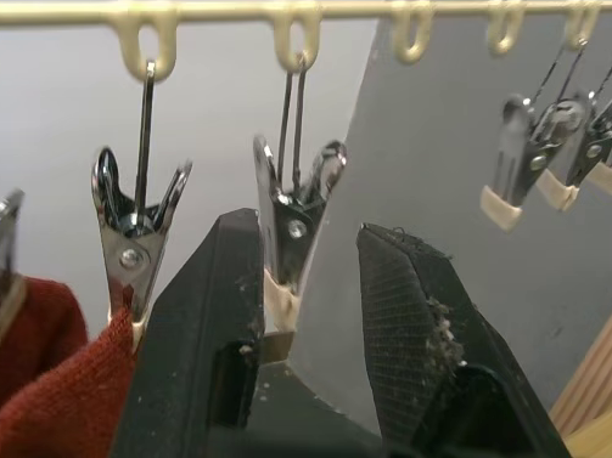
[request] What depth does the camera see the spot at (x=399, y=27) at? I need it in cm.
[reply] Looks like 16.0 cm.
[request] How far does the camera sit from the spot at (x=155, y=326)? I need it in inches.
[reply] About 2.7 in from the camera.
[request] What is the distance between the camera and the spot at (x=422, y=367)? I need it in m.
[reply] Somewhere near 0.071 m.
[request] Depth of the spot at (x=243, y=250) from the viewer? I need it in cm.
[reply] Maybe 8.0 cm.
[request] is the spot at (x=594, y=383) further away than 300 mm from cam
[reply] yes
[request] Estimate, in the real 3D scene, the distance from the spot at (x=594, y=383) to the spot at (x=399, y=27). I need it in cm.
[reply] 41.6 cm
